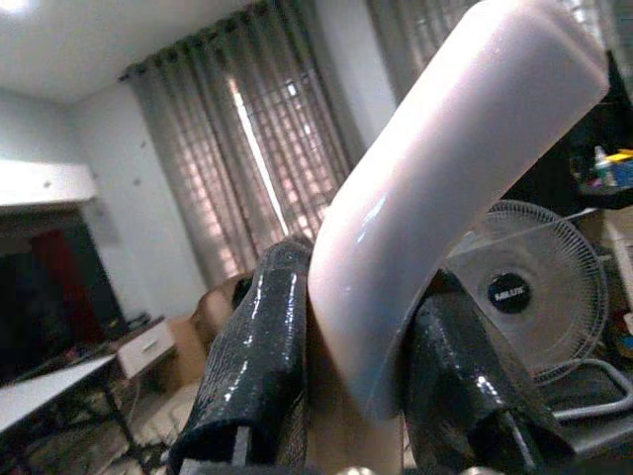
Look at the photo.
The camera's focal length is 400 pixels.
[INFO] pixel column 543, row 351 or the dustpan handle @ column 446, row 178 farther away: Pixel column 543, row 351
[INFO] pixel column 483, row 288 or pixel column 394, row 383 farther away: Pixel column 483, row 288
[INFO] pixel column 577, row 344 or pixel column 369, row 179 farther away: Pixel column 577, row 344
